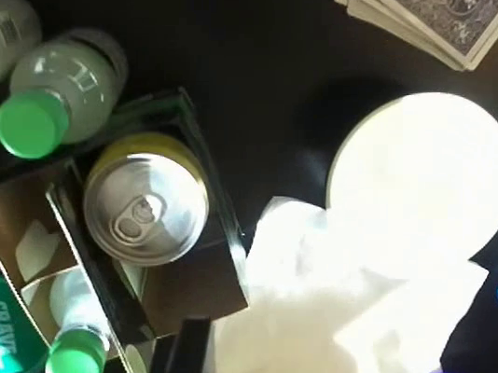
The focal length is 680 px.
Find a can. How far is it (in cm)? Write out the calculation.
Pixel: (145, 206)
Opposite edges: (145, 132), (145, 266)
Apparent span = 266 - 132 = 134 px
Physical span ≈ 6.1 cm
Distance from the camera = focal length · physical span / apparent span = 680 · 6.1 / 134 = 31.0 cm
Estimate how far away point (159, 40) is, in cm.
41.4
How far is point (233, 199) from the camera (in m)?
0.46
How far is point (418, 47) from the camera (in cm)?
42.8
